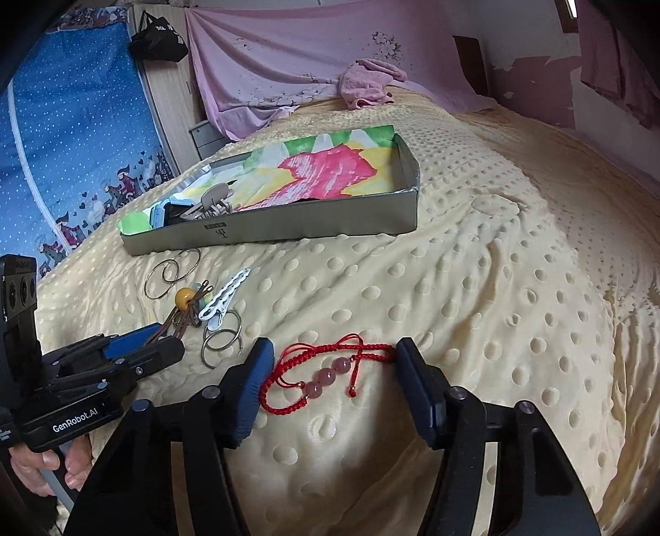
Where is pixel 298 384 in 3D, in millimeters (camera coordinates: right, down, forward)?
(-15, 47, 106)

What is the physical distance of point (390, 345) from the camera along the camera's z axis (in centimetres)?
11.6

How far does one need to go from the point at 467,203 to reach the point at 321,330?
0.183m

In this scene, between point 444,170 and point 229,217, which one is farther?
point 444,170

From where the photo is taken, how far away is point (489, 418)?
0.063 m

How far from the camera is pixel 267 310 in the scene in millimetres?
151

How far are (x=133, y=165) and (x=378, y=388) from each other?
1.245 meters

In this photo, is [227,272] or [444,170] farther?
[444,170]

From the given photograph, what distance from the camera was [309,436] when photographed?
91mm

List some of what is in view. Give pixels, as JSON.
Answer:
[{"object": "red cord bracelet", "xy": [326, 375]}]

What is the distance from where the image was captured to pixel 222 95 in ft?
3.621

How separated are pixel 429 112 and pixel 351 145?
0.526 m

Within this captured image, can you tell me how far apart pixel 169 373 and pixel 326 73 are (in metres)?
1.563

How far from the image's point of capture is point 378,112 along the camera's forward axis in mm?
737

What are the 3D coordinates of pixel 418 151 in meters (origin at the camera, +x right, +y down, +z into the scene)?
(0.134, -0.196, 0.341)

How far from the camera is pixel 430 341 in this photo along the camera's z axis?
0.114 m

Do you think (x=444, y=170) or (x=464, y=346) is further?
(x=444, y=170)

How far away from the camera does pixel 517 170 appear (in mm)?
271
